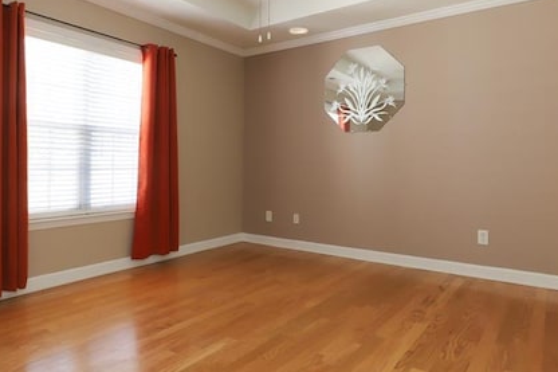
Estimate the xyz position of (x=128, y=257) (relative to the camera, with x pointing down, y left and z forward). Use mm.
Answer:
(703, 1519, 4099)

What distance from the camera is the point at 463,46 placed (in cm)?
379

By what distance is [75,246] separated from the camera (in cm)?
365

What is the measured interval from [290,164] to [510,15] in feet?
9.12

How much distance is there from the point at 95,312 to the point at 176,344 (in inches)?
33.8

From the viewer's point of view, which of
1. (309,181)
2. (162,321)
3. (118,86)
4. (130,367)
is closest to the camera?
(130,367)

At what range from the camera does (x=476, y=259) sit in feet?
12.6

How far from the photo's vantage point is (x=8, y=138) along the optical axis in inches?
118

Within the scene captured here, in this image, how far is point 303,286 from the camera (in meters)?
3.54

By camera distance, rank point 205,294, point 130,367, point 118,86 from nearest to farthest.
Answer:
point 130,367, point 205,294, point 118,86

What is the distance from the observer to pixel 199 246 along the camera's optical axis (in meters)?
4.87

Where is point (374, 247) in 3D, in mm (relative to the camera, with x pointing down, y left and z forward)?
(656, -1040, 4430)

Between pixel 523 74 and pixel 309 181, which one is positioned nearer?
pixel 523 74

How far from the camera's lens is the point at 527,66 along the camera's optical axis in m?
3.49

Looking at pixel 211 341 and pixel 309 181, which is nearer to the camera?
pixel 211 341

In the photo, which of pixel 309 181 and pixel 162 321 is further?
pixel 309 181

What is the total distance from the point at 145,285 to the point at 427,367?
237 centimetres

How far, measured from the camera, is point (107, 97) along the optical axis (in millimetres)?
3813

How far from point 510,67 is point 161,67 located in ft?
11.1

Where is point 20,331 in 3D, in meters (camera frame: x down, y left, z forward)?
(0.90, 1.61, 2.58)

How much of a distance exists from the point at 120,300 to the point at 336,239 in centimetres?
245

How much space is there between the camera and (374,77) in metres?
4.32

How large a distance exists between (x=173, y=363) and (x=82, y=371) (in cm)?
45
